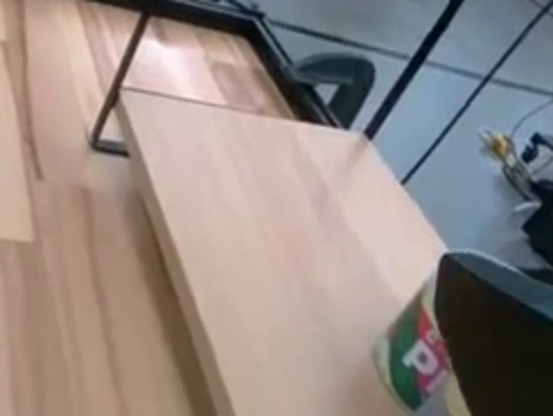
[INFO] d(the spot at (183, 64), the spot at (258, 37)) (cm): 12
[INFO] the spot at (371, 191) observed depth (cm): 49
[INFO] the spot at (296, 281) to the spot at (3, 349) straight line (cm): 15
